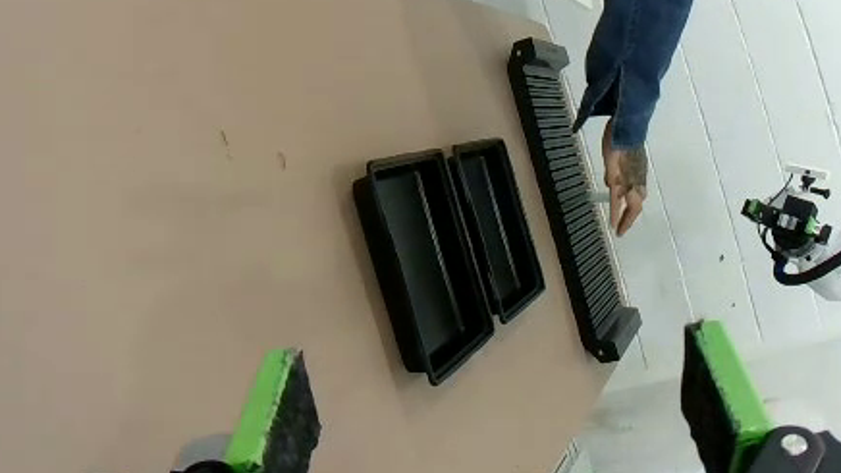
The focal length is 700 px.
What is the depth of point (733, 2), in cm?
197.0
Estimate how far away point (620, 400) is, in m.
2.137
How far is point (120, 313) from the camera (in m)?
0.322
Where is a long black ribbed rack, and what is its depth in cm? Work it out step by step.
Location: (606, 323)
Edge pixels: (530, 40), (618, 358)
Size in the image = sqrt((618 - 530)**2 + (358 - 40)**2) = 330 px
Real size ~ 47.6 cm
Depth = focal length * real size / size in the image = 700 * 47.6 / 330 = 101.0 cm
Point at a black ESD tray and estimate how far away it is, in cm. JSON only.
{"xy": [406, 197], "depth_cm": 63.6}
